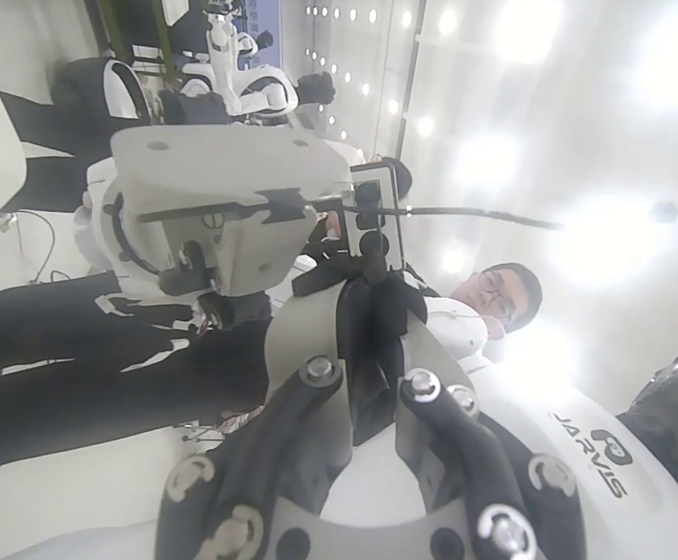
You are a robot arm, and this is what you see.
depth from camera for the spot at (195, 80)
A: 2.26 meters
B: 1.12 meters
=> A
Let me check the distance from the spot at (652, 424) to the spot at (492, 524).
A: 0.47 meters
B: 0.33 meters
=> A
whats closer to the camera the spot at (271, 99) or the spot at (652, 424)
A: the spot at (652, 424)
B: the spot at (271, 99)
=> A
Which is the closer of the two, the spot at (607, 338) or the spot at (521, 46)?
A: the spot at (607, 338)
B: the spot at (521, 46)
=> A
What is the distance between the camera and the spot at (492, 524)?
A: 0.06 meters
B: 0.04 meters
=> A
